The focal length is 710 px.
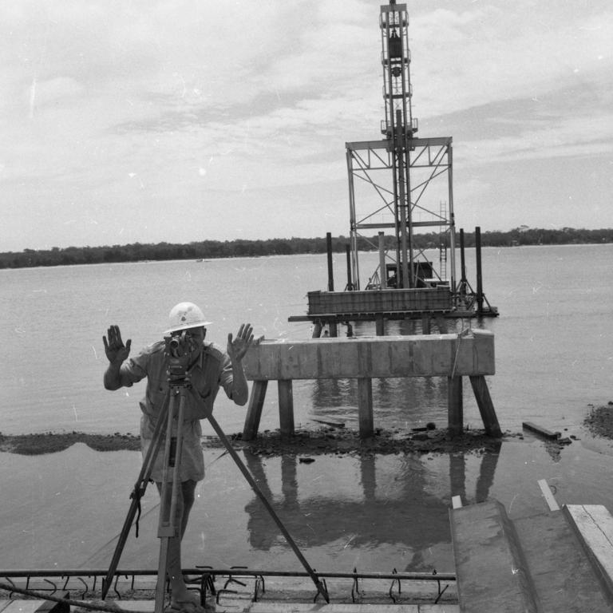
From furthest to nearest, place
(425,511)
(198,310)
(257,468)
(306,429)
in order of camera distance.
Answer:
(306,429)
(257,468)
(425,511)
(198,310)

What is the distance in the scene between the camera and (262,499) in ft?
17.9

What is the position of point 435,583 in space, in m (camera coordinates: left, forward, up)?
(-0.97, 5.32, -2.08)

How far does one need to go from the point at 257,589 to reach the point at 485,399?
8174mm

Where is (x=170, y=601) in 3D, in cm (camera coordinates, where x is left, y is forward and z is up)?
(98, 506, -212)

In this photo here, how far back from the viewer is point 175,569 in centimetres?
494

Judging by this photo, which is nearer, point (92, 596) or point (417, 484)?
point (92, 596)

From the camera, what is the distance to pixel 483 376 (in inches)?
492

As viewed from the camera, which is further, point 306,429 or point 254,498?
point 306,429

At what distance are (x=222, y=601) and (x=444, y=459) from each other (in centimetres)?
716

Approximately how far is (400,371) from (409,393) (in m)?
7.52

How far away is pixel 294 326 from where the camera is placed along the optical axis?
43844mm

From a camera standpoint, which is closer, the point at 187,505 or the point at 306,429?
the point at 187,505

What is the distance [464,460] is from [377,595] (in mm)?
6750

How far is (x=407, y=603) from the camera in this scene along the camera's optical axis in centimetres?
496

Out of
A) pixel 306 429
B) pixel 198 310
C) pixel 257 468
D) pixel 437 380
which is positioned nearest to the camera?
pixel 198 310

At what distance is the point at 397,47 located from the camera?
115ft

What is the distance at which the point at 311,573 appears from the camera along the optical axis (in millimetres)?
5090

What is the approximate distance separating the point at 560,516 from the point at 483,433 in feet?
27.3

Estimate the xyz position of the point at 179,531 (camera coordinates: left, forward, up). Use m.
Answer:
(0.91, 5.09, -1.62)

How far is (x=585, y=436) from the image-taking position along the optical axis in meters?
13.5

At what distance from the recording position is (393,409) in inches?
679

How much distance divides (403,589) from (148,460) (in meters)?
2.09
